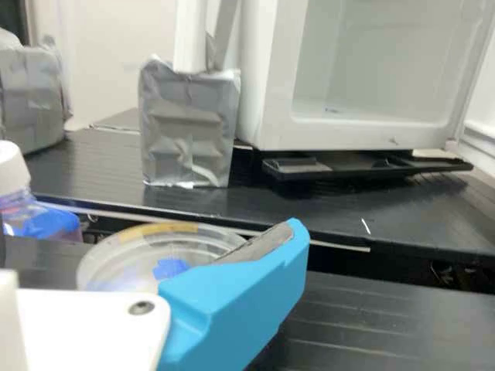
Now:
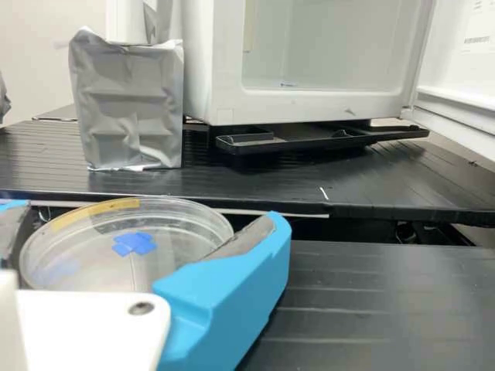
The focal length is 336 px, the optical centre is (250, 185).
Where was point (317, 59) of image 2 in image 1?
[362, 83]
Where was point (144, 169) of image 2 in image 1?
[194, 187]
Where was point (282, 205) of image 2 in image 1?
[322, 235]
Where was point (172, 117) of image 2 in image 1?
[223, 140]
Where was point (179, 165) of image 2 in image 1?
[225, 185]
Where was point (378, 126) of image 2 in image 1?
[421, 156]
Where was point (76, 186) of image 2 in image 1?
[132, 199]
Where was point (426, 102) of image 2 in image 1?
[473, 138]
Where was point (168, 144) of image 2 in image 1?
[218, 165]
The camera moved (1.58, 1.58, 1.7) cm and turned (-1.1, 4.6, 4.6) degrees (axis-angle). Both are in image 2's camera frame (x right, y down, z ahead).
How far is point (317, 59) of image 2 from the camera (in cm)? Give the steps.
Match in image 1: (362, 83)
Lens distortion: small
Corrected for the turn = (362, 83) rotated by (1.1, -4.6, -4.6) degrees = (325, 71)
Shift in y = 71 - 59 = 12 px
Pixels from centre = 71 - 185 = -114 px
Depth = (focal length * move down - pixels from centre * move ahead) / shift = (336 * 1.58 - (-114) * 1.7) / 12 = (530.88 - (-193.8)) / 12 = 724.68 / 12 = 60.4 cm
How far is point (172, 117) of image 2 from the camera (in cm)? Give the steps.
Match in image 1: (223, 140)
Lens distortion: small
Corrected for the turn = (223, 140) rotated by (1.1, -4.6, -4.6) degrees = (192, 136)
Shift in x = 192 - 172 = 20 px
Pixels from centre = 192 - 250 = -58 px
Depth = (focal length * move right - pixels from centre * move ahead) / shift = (336 * 1.58 - (-58) * 1.7) / 20 = (530.88 - (-98.6)) / 20 = 629.48 / 20 = 31.5 cm
